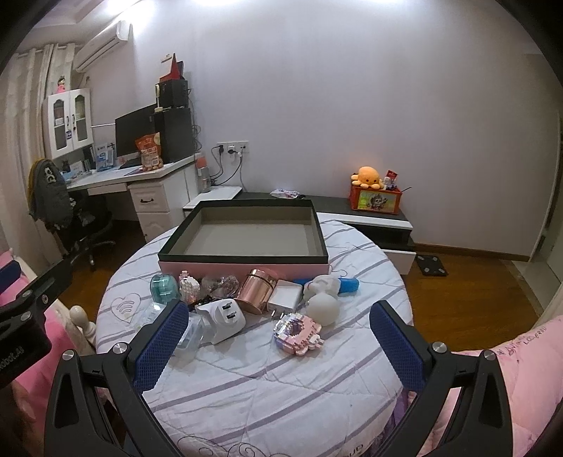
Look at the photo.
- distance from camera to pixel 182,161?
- 125.9 centimetres
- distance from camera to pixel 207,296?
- 31.7 centimetres
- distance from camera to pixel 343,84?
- 110.5 centimetres
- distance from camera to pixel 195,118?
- 136.9 centimetres
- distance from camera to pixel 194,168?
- 143.2 centimetres
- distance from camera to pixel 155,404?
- 16.7 centimetres
